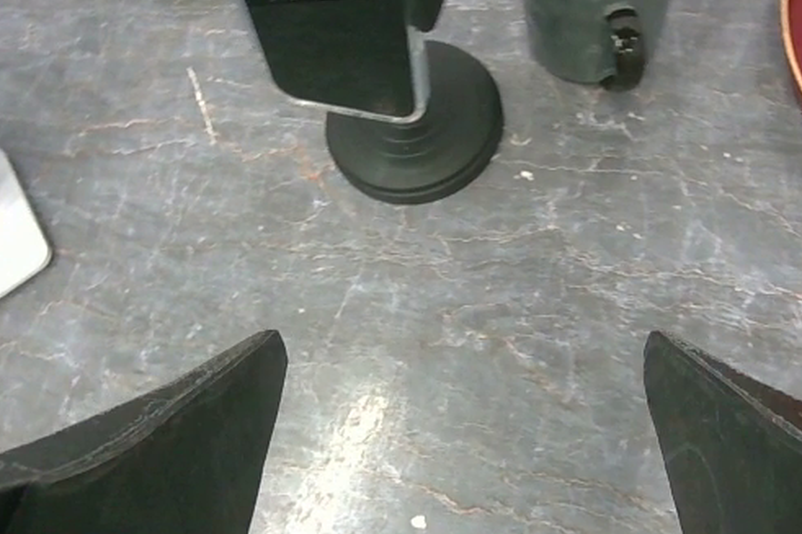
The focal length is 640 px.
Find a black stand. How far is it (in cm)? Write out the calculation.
Location: (428, 159)
Edge pixels: (351, 183), (492, 80)
Size in the image = sqrt((492 - 351)^2 + (183 - 80)^2) = 175 px
Real size: about 10.7 cm
Depth = focal length * real size / size in the image = 640 * 10.7 / 175 = 39.1 cm
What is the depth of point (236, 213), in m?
0.40
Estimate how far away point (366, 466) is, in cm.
33.9
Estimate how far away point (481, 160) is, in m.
0.38
